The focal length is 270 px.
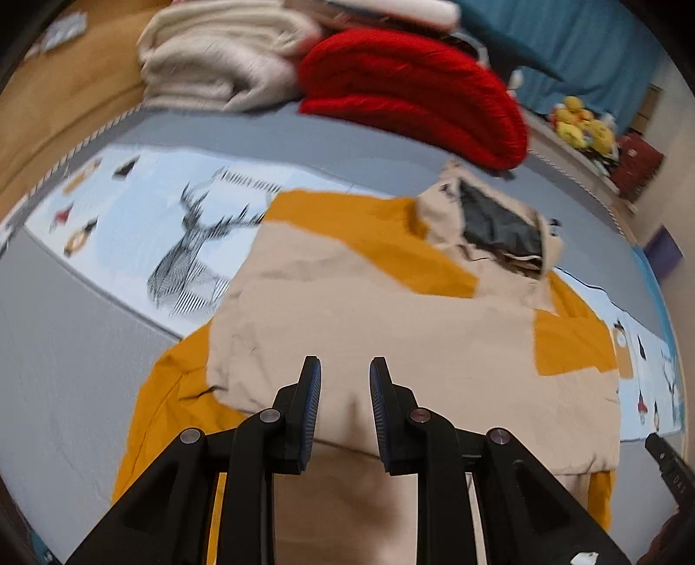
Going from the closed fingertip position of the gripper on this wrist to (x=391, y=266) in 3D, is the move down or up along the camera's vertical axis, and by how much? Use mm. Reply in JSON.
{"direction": "up", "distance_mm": 64}

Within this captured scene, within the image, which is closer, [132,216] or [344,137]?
[132,216]

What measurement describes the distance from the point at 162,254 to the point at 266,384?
0.695 feet

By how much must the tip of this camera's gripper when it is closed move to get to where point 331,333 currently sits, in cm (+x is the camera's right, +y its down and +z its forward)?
(-1.3, -0.2, 9.7)

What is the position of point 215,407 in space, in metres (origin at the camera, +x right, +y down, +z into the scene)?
(-0.103, 0.087, 0.178)

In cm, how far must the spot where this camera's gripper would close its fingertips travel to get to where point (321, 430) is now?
9.1

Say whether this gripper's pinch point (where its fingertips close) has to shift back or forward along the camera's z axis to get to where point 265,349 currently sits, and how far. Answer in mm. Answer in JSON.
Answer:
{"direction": "forward", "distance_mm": 75}

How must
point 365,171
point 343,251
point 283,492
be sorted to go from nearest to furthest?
point 283,492 < point 343,251 < point 365,171

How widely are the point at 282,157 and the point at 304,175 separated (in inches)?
2.70

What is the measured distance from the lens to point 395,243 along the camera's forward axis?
27.2 cm

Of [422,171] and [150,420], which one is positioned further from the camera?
[422,171]

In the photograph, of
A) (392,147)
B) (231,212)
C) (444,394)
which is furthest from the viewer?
(392,147)

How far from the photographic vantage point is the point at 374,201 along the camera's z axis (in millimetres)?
352

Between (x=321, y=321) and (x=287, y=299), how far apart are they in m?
0.04

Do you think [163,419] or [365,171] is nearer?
[163,419]

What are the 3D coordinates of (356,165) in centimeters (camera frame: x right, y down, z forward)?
(1.7, -22.6, 42.7)

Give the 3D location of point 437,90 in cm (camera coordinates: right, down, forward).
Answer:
(18.6, -42.5, 40.9)

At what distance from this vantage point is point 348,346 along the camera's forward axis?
227 millimetres

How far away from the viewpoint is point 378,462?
18.0 centimetres

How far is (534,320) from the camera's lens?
269 mm

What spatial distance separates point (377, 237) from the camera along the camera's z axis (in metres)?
0.27

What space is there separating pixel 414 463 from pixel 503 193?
0.62 m

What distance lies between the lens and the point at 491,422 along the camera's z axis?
211 mm

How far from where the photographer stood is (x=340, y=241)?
25.7cm

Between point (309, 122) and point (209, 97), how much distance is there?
0.29m

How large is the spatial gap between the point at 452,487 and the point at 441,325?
0.723 feet

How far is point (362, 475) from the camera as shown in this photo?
17.2 cm
